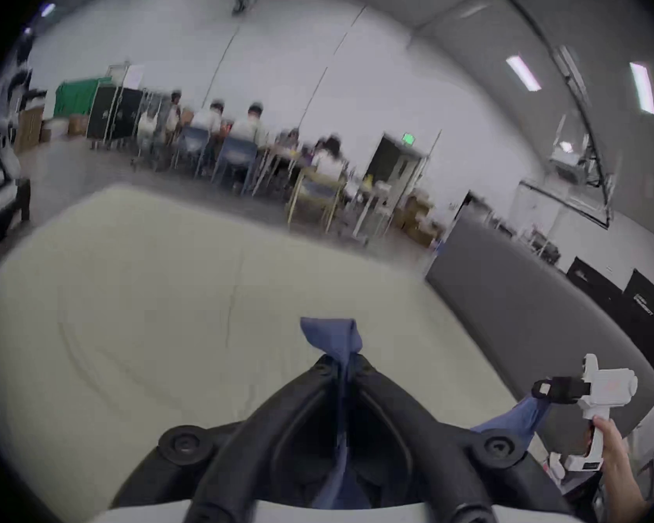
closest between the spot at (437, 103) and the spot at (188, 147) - the spot at (188, 147)
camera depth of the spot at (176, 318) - 0.46 metres
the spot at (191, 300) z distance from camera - 0.53 metres
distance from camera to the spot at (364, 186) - 2.87 metres
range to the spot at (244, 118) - 2.36 metres
